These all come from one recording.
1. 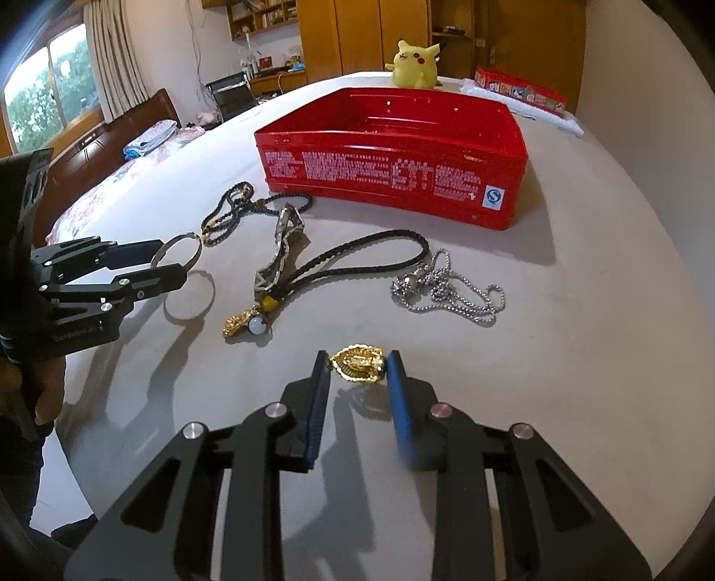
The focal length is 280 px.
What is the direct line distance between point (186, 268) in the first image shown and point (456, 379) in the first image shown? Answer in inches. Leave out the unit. 7
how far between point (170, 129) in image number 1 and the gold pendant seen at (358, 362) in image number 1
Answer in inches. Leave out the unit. 100
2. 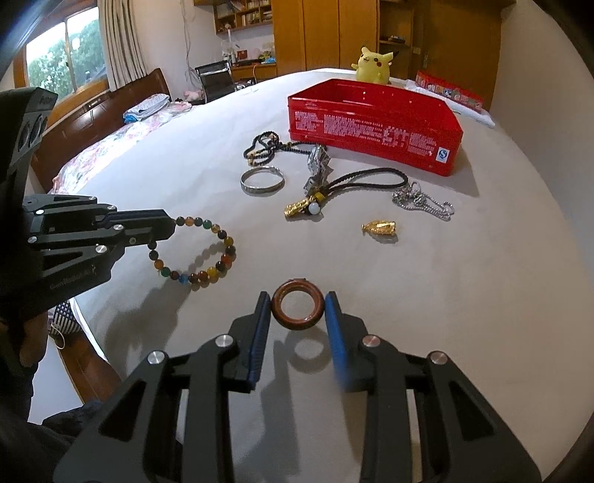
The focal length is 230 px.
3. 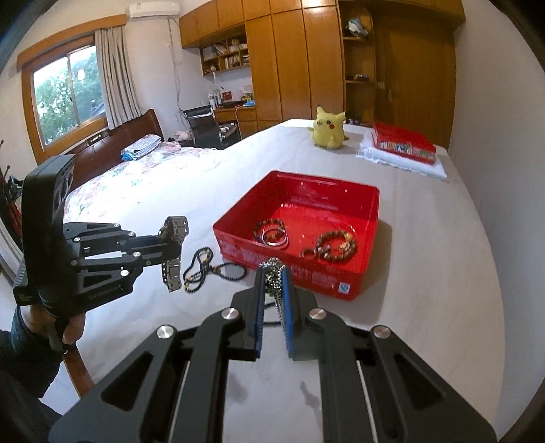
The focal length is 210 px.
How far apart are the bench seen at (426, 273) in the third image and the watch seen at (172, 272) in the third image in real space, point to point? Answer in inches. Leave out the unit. 15
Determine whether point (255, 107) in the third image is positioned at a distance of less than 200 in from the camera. yes
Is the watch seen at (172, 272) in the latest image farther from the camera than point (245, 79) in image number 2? no
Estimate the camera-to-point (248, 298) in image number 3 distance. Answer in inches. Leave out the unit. 4
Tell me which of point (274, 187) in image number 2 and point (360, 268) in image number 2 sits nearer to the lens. point (360, 268) in image number 2
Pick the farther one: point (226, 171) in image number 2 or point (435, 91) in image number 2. point (435, 91) in image number 2
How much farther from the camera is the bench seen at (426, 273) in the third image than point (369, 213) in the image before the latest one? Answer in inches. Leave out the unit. 3
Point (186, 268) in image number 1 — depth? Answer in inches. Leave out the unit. 7
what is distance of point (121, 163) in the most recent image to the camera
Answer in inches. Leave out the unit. 75
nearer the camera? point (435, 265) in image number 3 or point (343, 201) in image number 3 point (435, 265) in image number 3
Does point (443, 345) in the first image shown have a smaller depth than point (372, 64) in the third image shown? yes
